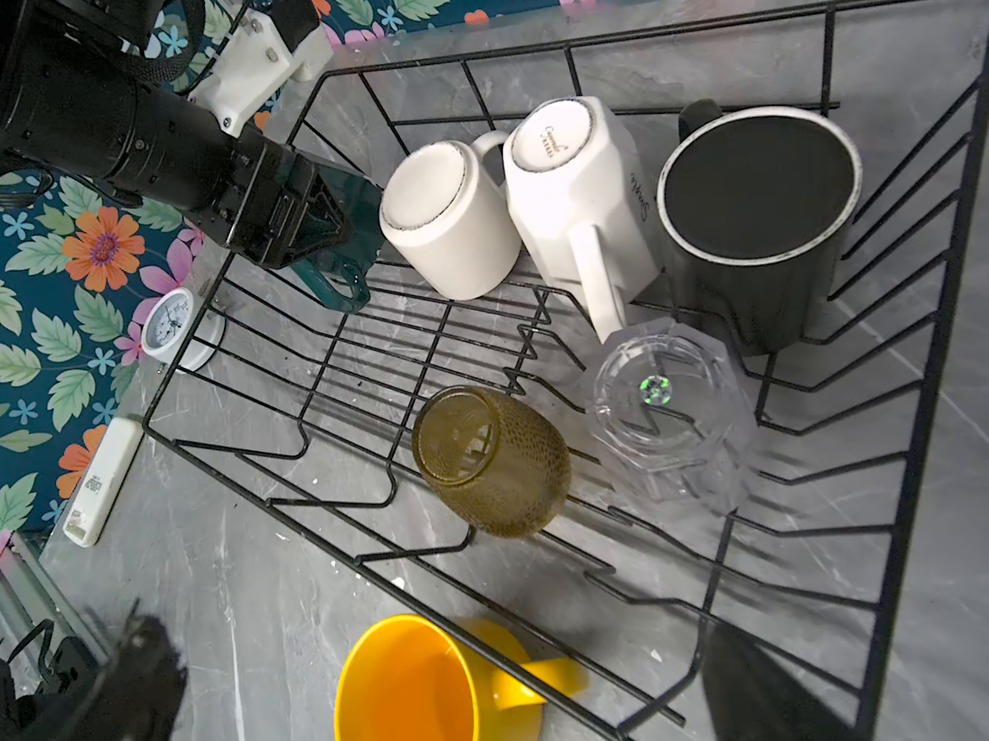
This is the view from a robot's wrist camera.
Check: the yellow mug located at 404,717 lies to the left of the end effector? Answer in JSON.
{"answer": true}

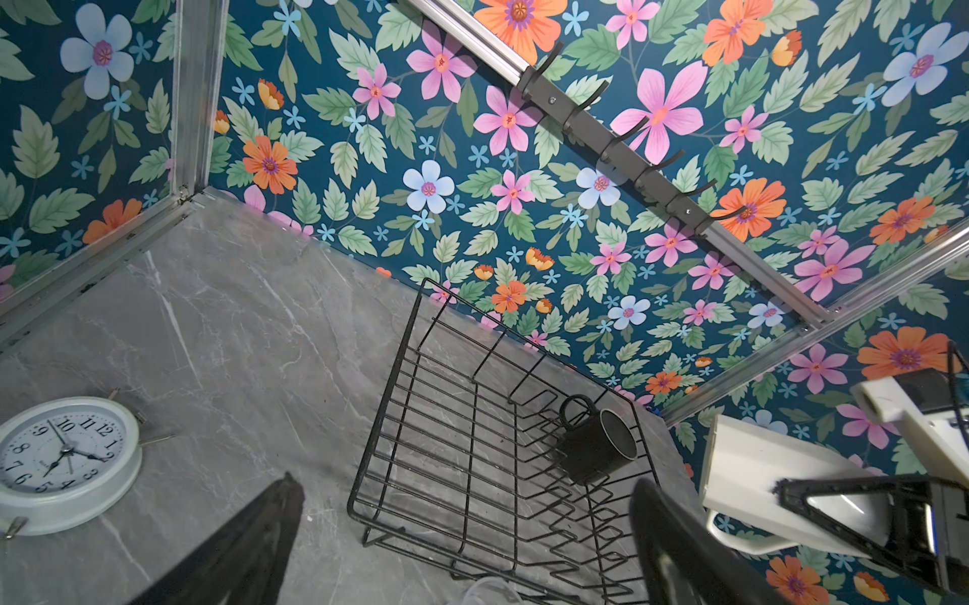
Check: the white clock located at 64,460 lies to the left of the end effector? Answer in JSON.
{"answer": true}

